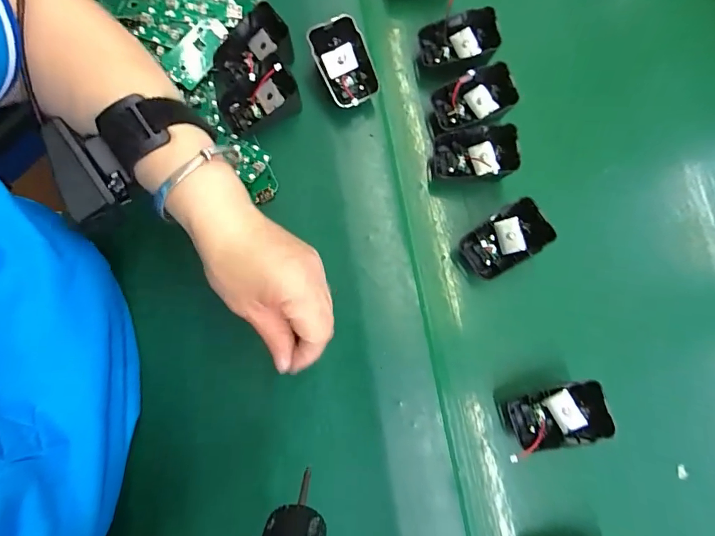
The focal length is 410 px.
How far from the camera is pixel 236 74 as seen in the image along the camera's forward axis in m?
0.376

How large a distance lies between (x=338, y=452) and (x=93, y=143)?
280mm

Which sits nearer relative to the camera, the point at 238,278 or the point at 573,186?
the point at 238,278

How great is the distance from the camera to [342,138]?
1.240ft

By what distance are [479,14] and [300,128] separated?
0.191 metres

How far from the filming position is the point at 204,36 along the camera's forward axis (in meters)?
0.367

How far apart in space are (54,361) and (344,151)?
0.269 meters

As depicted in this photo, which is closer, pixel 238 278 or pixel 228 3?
pixel 238 278

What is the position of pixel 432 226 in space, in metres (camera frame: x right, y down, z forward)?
(0.067, -0.037, 0.366)

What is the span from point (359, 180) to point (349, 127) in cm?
5.4

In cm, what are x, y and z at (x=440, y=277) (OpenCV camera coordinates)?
(7.2, 0.8, 35.7)

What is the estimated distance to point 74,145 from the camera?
0.856 feet

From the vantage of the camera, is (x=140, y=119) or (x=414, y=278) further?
(x=414, y=278)

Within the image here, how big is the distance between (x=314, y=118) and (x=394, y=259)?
15.5cm

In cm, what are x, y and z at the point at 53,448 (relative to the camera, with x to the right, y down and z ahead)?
(-17.5, 10.3, 23.5)

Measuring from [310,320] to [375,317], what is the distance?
0.111 meters

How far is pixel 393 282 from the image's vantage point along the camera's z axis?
1.132ft

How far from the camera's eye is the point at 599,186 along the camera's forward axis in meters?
0.552

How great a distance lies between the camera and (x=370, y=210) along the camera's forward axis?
0.362 metres

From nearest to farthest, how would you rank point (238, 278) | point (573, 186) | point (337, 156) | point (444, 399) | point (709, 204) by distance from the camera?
point (238, 278), point (444, 399), point (337, 156), point (709, 204), point (573, 186)

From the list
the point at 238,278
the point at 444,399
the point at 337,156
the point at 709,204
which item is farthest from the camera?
the point at 709,204

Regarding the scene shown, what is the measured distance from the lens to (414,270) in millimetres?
352

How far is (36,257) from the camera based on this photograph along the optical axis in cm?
24.4
